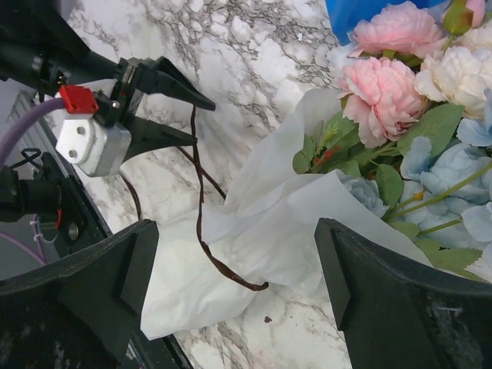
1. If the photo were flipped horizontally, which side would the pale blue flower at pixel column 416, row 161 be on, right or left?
Left.
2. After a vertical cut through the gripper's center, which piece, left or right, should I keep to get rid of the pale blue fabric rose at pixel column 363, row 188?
Left.
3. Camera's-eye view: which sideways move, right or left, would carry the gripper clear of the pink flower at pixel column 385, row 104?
Left.
